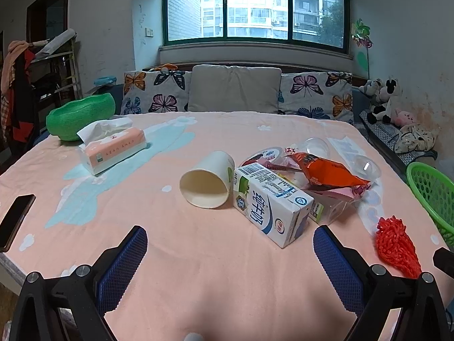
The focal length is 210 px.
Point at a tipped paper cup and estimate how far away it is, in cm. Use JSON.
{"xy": [207, 180], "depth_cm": 30.7}
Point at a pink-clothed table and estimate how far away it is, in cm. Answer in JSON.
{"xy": [196, 277], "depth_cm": 20.9}
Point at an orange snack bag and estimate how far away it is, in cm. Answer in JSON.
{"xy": [328, 171], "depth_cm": 23.2}
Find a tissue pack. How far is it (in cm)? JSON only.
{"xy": [112, 149], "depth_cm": 40.9}
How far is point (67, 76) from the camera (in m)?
1.403
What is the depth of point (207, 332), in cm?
15.4
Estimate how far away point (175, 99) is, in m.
1.272
